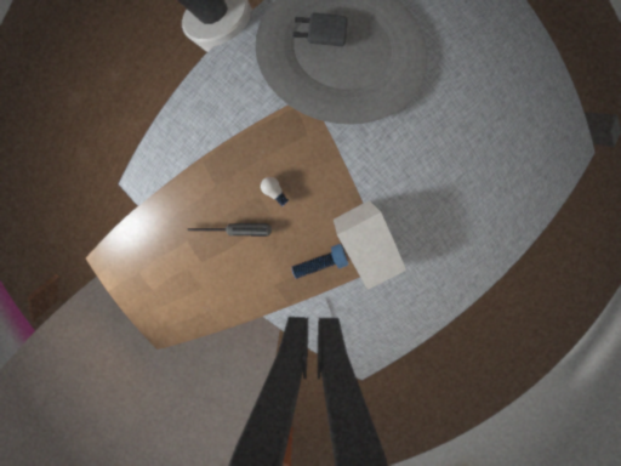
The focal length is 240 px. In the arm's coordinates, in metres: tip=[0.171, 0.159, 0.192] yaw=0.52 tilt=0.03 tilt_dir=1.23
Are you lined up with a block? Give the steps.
Block: pixel (369, 244)
Where the gripper would land: (312, 208)
Offset right in the image ≈ 0.064 m
Offset up in the image ≈ -0.024 m
Image right, in the arm's axes = (cos(yaw), sin(yaw)) = (cos(0.52), sin(0.52)) = (0.868, 0.497)
Image up, in the arm's axes = (-sin(yaw), cos(yaw)) = (-0.497, 0.868)
Move = offset right × image right + offset up × image up = 0.064 × (0.868, 0.497) + (-0.024) × (-0.497, 0.868) = (0.067, 0.011) m
New position = tip + move = (0.171, 0.159) + (0.067, 0.011) = (0.238, 0.170) m
Length of the move = √(0.067² + 0.011²) = 0.068 m
Lined up (within 0.02 m)? 0.068 ≥ 0.02, so no
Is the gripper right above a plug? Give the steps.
Plug: pixel (324, 29)
Where the gripper would land: (312, 208)
Offset right in the image ≈ 0.011 m
Offset up in the image ≈ 0.223 m
Image right, in the arm's axes = (cos(yaw), sin(yaw)) = (cos(0.52), sin(0.52)) = (0.868, 0.497)
Image up, in the arm's axes = (-sin(yaw), cos(yaw)) = (-0.497, 0.868)
Move = offset right × image right + offset up × image up = 0.011 × (0.868, 0.497) + 0.223 × (-0.497, 0.868) = (-0.101, 0.199) m
New position = tip + move = (0.171, 0.159) + (-0.101, 0.199) = (0.070, 0.358) m
Length of the move = √((-0.101)² + 0.199²) = 0.223 m
Lined up (within 0.02 m)? 0.223 ≥ 0.02, so no
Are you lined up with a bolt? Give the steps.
Bolt: pixel (322, 262)
Where the gripper would land: (312, 208)
Offset right in the image ≈ 0.013 m
Offset up in the image ≈ -0.065 m
Image right, in the arm's axes = (cos(yaw), sin(yaw)) = (cos(0.52), sin(0.52)) = (0.868, 0.497)
Image up, in the arm's axes = (-sin(yaw), cos(yaw)) = (-0.497, 0.868)
Move = offset right × image right + offset up × image up = 0.013 × (0.868, 0.497) + (-0.065) × (-0.497, 0.868) = (0.044, -0.050) m
New position = tip + move = (0.171, 0.159) + (0.044, -0.050) = (0.215, 0.109) m
Length of the move = √(0.044² + (-0.050)²) = 0.067 m
Lined up (within 0.02 m)? 0.067 ≥ 0.02, so no
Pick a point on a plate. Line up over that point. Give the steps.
Plate: pixel (348, 70)
Where the gripper would land: (312, 208)
Offset right in the image ≈ 0.041 m
Offset up in the image ≈ 0.176 m
Image right, in the arm's axes = (cos(yaw), sin(yaw)) = (cos(0.52), sin(0.52)) = (0.868, 0.497)
Image up, in the arm's axes = (-sin(yaw), cos(yaw)) = (-0.497, 0.868)
Move = offset right × image right + offset up × image up = 0.041 × (0.868, 0.497) + 0.176 × (-0.497, 0.868) = (-0.052, 0.173) m
New position = tip + move = (0.171, 0.159) + (-0.052, 0.173) = (0.119, 0.332) m
Length of the move = √((-0.052)² + 0.173²) = 0.181 m
Already lined up (within 0.02 m)? 0.181 ≥ 0.02, so no
